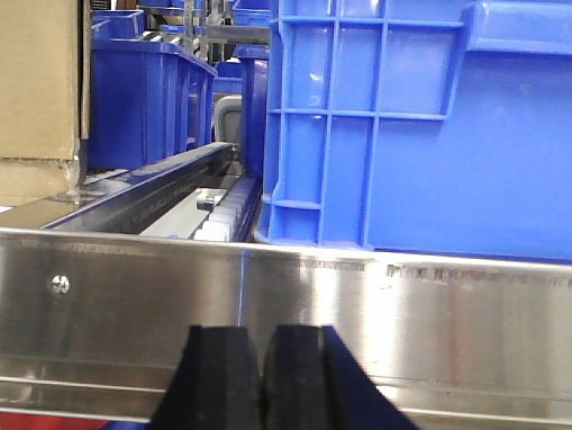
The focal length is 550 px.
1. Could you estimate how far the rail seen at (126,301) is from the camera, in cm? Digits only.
26.4
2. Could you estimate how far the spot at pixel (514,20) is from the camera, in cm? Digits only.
28.9
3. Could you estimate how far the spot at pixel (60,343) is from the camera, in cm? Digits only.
26.4
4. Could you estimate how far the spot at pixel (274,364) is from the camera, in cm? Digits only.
9.9
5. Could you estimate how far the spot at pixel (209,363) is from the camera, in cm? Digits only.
9.7
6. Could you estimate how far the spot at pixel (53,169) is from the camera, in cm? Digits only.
42.5
